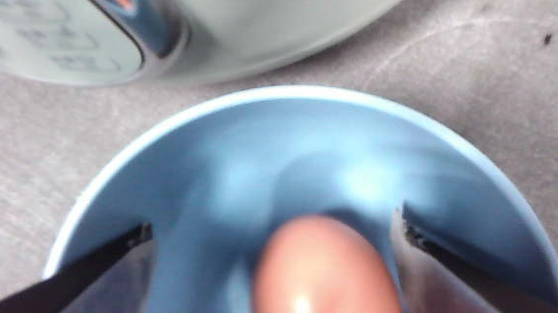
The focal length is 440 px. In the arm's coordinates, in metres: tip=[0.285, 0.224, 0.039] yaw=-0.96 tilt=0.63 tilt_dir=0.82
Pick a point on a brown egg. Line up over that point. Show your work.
Brown egg: pixel (328, 309)
Going straight down, the gripper lands at: (276, 235)
Error right in the image ≈ 0.015 m
Error up in the image ≈ -0.020 m
Image right, in the arm's axes = (cos(yaw), sin(yaw)) = (cos(-0.96), sin(-0.96)) = (0.574, -0.819)
Image up, in the arm's axes = (-sin(yaw), cos(yaw)) = (0.819, 0.574)
Move = error right × image right + error up × image up = 0.015 × (0.574, -0.819) + (-0.020) × (0.819, 0.574) = (-0.008, -0.024) m
Goal = tip + move = (0.285, 0.224) + (-0.008, -0.024) = (0.277, 0.200) m
Length of the move = √((-0.008)² + (-0.024)²) = 0.025 m
Already lined up (within 0.02 m)? 0.025 ≥ 0.02, so no
